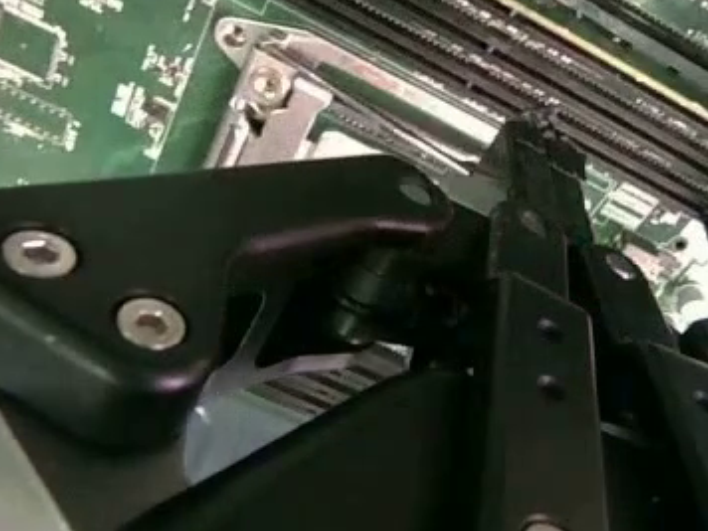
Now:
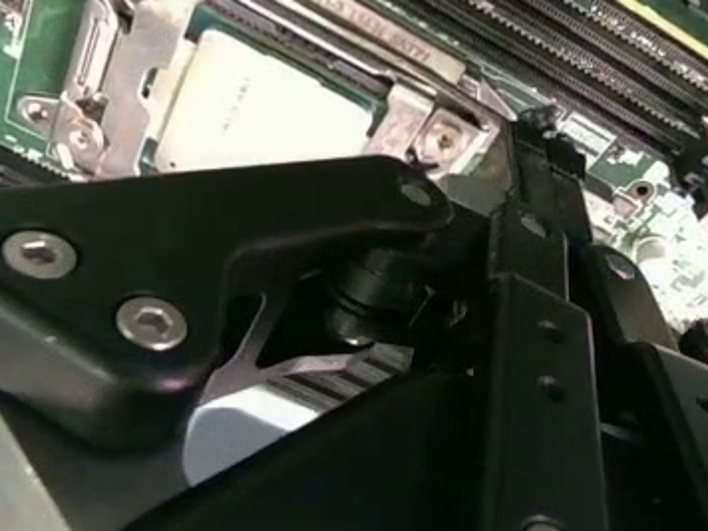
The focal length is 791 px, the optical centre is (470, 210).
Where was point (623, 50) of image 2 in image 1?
[664, 132]
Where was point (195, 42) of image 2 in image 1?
[315, 142]
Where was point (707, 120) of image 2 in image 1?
out of view
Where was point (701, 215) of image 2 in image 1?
out of view
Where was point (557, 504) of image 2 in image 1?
on the gripper
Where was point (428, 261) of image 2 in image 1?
on the gripper
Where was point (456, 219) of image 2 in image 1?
on the gripper
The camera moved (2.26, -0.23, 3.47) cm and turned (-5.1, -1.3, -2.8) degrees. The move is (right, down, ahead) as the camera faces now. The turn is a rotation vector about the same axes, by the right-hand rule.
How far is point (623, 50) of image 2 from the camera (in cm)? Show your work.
Match in image 1: (664, 132)
Lens distortion: small
With the camera's turn undone = (664, 132) rotated by (5.1, 1.3, 2.8) degrees = (691, 70)
Parallax in x = 691 - 623 = 68 px
Pixels from centre = 691 - 470 = 221 px
Depth = (focal length × move right - pixels from centre × move ahead) / parallax = (791 × 2.26 - 221 × 3.47) / 68 = (1787.66 - 766.87) / 68 = 1020.79 / 68 = 15.0 cm
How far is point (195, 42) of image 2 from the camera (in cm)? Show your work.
Match in image 1: (315, 142)
Lens distortion: small
With the camera's turn undone = (315, 142) rotated by (5.1, 1.3, 2.8) degrees = (337, 64)
Parallax in x = 337 - 195 = 142 px
Pixels from centre = 337 - 470 = -133 px
Depth = (focal length × move right - pixels from centre × move ahead) / parallax = (791 × 2.26 - (-133) × 3.47) / 142 = (1787.66 - (-461.51)) / 142 = 2249.17 / 142 = 15.8 cm
